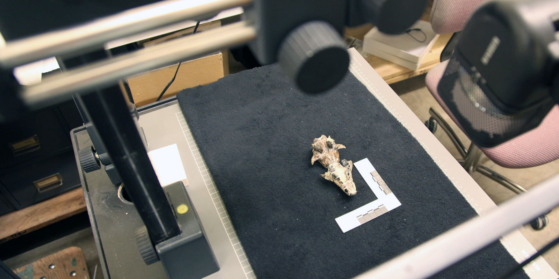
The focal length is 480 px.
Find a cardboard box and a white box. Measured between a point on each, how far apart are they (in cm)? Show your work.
Cardboard box: at (184, 74), depth ~ 121.5 cm
White box: at (402, 44), depth ~ 140.5 cm
Offset across the image ~ 60.8 cm
Depth offset = 140.5 - 121.5 = 19.0 cm
Straight-line distance = sqrt(offset across the image**2 + depth offset**2) = sqrt(60.8**2 + 19.0**2) = 63.7 cm
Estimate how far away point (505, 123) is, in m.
0.530
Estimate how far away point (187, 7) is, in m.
0.435
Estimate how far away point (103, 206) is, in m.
0.950
